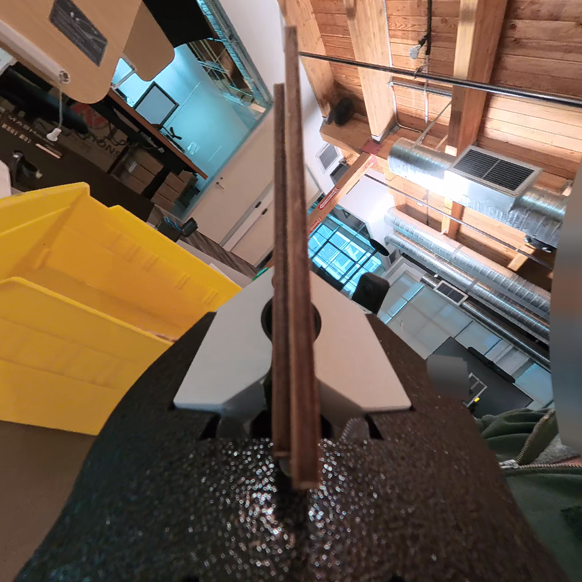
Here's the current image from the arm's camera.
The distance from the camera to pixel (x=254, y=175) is 4.5 meters.
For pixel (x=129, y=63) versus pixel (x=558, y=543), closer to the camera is pixel (x=558, y=543).
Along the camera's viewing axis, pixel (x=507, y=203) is 2.3 meters out.
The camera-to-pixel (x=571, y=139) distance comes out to 2.3 meters.
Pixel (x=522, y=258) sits 3.7 meters from the camera.
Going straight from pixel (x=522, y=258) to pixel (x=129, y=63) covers 5.1 meters.
